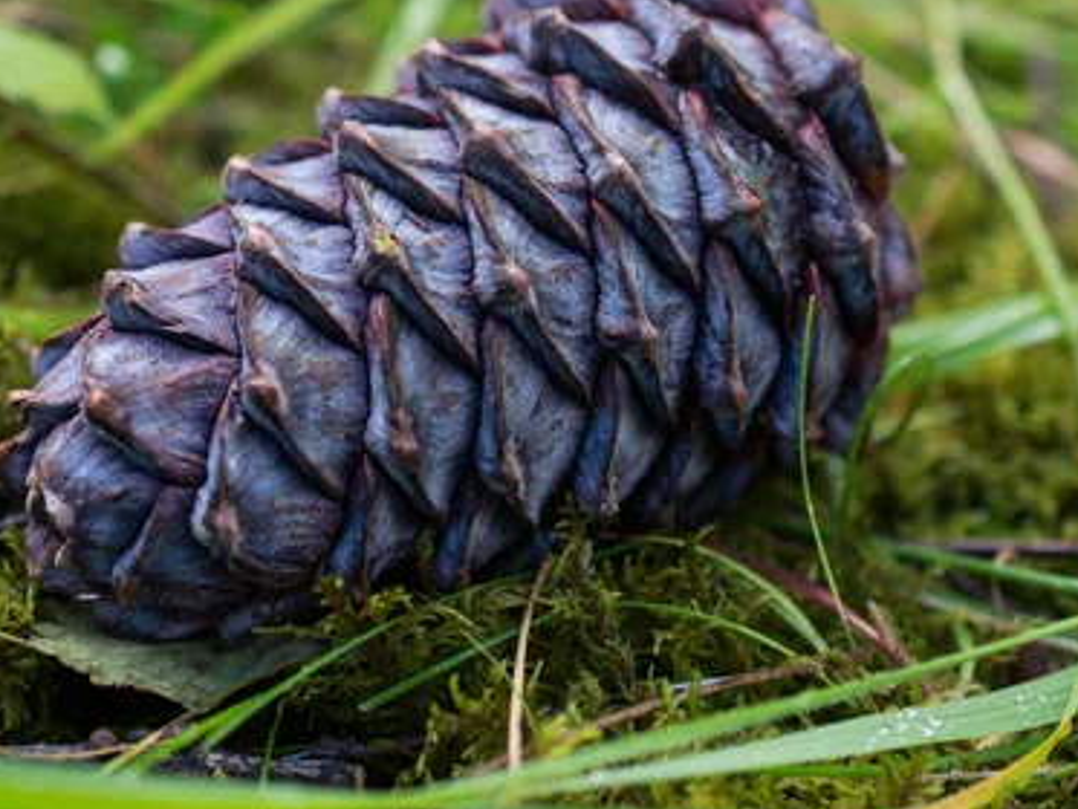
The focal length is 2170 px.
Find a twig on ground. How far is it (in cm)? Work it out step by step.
Pixel: (235, 764)
Endpoints: (7, 749), (365, 772)
Size in pixels = √((365 − 7)² + (772 − 749)²) = 359 px
Real size ≈ 2.8 cm
Distance = focal length × real size ÷ size in pixels = 2170 × 2.8 ÷ 359 = 16.9 cm
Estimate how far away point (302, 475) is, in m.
0.17
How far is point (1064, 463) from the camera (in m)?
0.22
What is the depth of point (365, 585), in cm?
17.3
